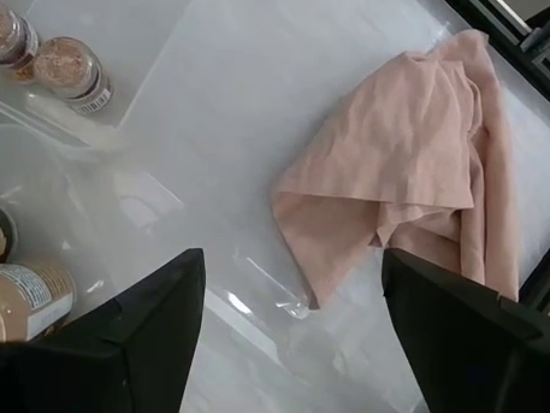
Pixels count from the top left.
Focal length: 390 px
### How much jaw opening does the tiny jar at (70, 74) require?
The real width of the tiny jar at (70, 74) is roughly 3.7 centimetres.

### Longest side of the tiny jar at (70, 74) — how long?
The estimated length of the tiny jar at (70, 74) is 5.7 centimetres.

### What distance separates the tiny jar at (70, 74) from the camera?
The distance from the camera to the tiny jar at (70, 74) is 24.7 centimetres.

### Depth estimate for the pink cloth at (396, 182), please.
The estimated depth of the pink cloth at (396, 182) from the camera is 27.7 centimetres.

